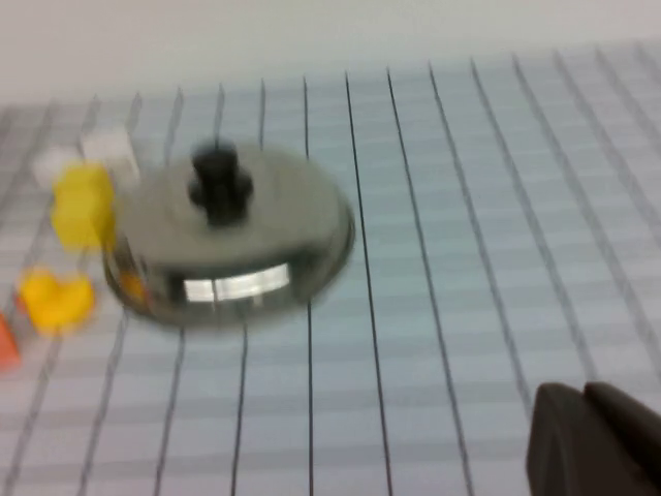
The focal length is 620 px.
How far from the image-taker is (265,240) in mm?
477

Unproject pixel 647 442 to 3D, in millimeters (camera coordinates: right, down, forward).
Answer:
(47, 27, 93)

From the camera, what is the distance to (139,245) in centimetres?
48.1

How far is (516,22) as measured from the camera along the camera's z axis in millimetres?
714

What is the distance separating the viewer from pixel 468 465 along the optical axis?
39.1 cm

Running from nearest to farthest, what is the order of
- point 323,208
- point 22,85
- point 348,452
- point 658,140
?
1. point 348,452
2. point 323,208
3. point 658,140
4. point 22,85

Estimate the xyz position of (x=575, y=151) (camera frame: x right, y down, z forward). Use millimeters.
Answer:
(239, -107, 611)

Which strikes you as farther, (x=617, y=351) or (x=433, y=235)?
(x=433, y=235)

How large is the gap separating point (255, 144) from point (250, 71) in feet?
0.421

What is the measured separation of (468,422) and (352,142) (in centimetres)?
32.6

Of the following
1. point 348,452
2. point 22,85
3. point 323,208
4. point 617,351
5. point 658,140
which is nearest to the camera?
point 348,452

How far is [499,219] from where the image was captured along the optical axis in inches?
21.53

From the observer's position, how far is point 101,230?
53.9 centimetres

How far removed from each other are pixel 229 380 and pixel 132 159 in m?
0.273

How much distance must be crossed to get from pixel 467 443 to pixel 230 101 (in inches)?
18.49

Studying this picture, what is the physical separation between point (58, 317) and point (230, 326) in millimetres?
129

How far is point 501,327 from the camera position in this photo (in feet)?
1.527

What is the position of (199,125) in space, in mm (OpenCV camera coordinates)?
(-139, -147, 677)

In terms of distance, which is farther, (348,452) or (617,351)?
(617,351)

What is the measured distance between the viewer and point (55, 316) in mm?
471

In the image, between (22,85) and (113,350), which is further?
(22,85)

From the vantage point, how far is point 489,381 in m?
0.432

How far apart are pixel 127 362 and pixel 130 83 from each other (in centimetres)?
39.8
